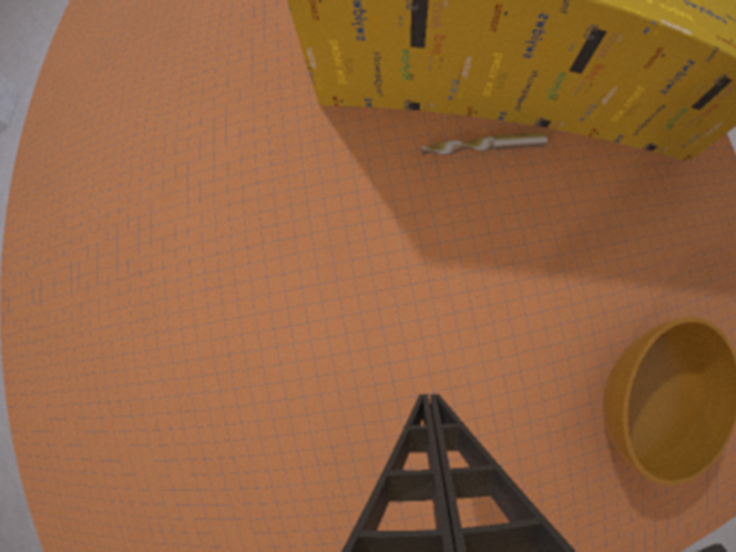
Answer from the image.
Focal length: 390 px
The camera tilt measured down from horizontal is 78°.
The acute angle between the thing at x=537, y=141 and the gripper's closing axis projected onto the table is 8°.
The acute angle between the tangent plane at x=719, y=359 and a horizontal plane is 82°.
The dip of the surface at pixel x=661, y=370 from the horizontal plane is 0°.
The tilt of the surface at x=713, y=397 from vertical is 14°.
